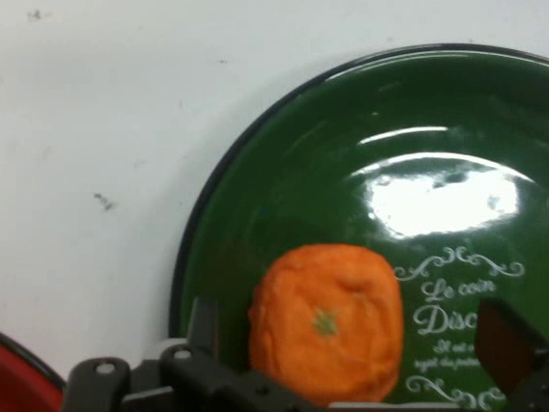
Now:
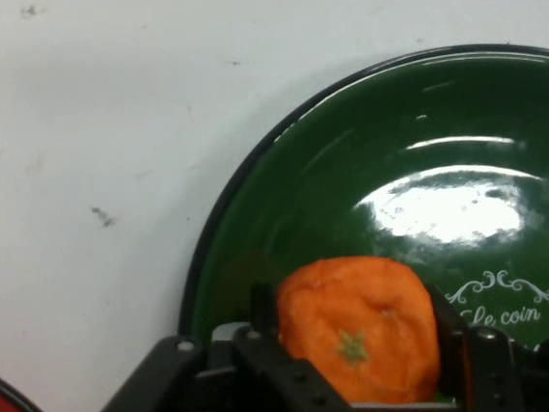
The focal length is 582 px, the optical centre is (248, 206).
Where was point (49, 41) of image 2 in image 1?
[54, 43]
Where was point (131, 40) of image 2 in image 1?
[128, 40]
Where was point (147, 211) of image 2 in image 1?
[143, 196]
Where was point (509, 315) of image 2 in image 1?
[467, 286]
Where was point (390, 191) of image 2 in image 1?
[361, 177]
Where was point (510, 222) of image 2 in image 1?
[469, 203]
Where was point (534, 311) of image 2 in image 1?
[489, 283]
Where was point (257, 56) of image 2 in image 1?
[242, 54]
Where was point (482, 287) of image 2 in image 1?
[443, 261]
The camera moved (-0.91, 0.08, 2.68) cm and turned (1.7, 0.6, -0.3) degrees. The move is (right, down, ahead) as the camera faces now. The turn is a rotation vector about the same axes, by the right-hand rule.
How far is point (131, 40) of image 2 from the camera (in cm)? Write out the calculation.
Match in image 1: (128, 40)
Lens distortion: small
Without the rotation = (128, 40) rotated by (-1.7, -0.6, 0.3) degrees = (123, 58)
Shift in y = 58 - 40 = 18 px
Pixels from centre = 58 - 206 = -148 px
Depth = (focal length * move down - pixels from centre * move ahead) / shift = (582 * 0.08 - (-148) * 2.68) / 18 = (46.56 - (-396.64)) / 18 = 443.2 / 18 = 24.6 cm
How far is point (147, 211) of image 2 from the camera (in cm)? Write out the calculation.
Match in image 1: (143, 196)
Lens distortion: small
Without the rotation = (143, 196) rotated by (-1.7, -0.6, 0.3) degrees = (137, 213)
Shift in x = 137 - 147 = -10 px
Pixels from centre = 137 - 248 = -111 px
Depth = (focal length * move right - pixels from centre * move ahead) / shift = (582 * (-0.91) - (-111) * 2.68) / (-10) = (-529.62 - (-297.48)) / (-10) = -232.14 / (-10) = 23.2 cm
